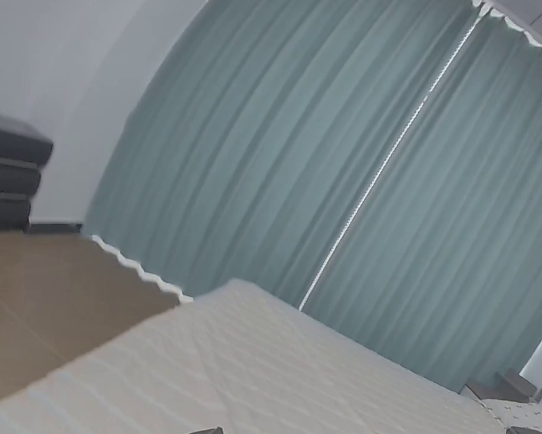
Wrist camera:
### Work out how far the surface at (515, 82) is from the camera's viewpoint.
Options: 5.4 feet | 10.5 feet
5.4 feet

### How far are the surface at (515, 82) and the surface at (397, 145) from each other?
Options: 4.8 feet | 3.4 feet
3.4 feet

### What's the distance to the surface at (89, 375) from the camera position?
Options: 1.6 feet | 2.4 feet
1.6 feet

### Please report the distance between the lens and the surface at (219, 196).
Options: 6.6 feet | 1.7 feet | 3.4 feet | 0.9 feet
6.6 feet

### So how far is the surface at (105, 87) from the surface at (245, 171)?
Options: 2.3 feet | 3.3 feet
3.3 feet

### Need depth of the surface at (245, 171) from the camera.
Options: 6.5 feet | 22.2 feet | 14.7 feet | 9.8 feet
6.5 feet

